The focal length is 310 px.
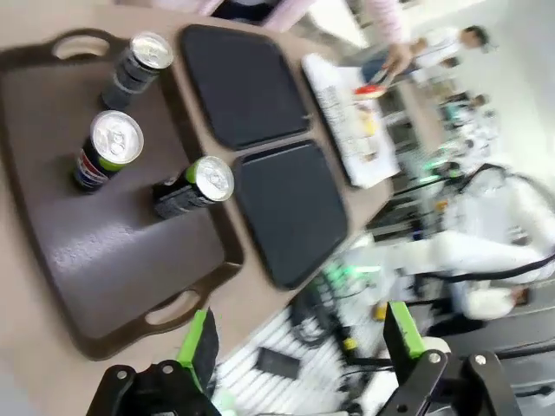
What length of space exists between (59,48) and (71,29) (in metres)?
0.043

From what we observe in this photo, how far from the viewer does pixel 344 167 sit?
2.815 feet

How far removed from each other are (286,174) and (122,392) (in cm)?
58.4

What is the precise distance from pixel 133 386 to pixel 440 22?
4.667 metres

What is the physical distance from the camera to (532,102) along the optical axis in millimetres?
2981

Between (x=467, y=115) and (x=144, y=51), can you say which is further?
(x=467, y=115)

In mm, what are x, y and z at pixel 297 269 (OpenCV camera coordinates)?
(26, 89, 609)

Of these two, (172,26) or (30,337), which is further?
(172,26)

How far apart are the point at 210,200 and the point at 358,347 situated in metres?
0.916

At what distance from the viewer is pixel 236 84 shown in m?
0.565

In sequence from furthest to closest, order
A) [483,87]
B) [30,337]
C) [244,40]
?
[483,87]
[244,40]
[30,337]

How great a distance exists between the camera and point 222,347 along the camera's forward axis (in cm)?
44.0

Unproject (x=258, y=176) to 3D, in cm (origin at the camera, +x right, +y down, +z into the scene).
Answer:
(-4.6, -8.7, 57.0)

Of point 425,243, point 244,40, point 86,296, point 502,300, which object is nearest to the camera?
point 86,296

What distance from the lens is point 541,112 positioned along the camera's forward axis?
2953mm

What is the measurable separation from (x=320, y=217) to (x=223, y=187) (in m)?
0.393

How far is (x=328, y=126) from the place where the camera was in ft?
2.710

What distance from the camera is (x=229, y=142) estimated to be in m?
0.525

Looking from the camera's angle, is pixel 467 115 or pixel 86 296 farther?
pixel 467 115

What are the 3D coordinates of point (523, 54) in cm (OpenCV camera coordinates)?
(314.5, -222.6, 278.7)

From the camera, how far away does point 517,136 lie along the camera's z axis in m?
3.297

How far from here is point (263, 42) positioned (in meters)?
0.662

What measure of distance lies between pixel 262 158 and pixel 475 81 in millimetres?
4151
